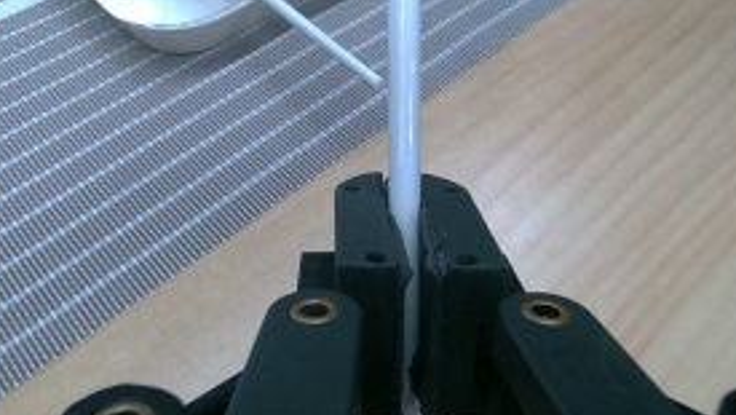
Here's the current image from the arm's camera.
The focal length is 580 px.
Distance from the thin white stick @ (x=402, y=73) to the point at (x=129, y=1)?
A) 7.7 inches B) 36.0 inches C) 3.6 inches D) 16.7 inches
A
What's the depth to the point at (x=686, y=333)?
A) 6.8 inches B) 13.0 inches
A
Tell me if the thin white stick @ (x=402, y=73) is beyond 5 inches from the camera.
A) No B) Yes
A
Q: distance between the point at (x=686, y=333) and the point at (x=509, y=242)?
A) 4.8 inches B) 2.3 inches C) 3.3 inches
B
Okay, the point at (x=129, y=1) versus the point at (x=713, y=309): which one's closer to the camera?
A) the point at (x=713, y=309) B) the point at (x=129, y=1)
A
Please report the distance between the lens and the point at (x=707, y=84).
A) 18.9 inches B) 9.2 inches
B
